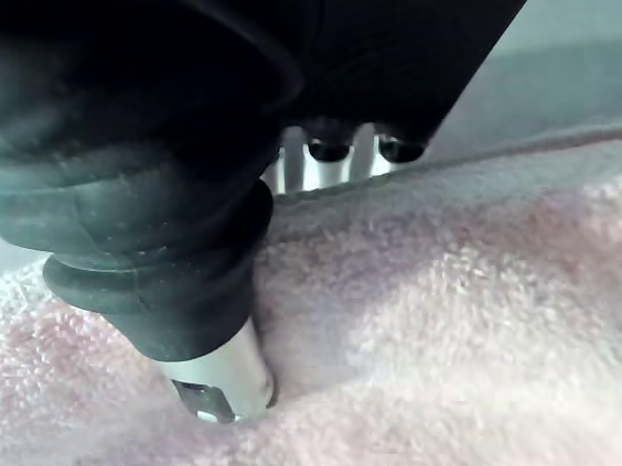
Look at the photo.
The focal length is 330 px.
Guess how far the point at [581, 397] is from the lens. 10.5 centimeters
What's the range from the camera to the point at [343, 409]? 10.9 centimeters
Can you tell me which is farther away, the point at [341, 66] or the point at [63, 379]? the point at [63, 379]
How far does the camera sit from the point at [138, 381]? 10.2 centimeters
the depth at the point at [245, 462]? 10.8 centimeters
Let me know the depth of the point at [55, 339]. 9.9 centimeters
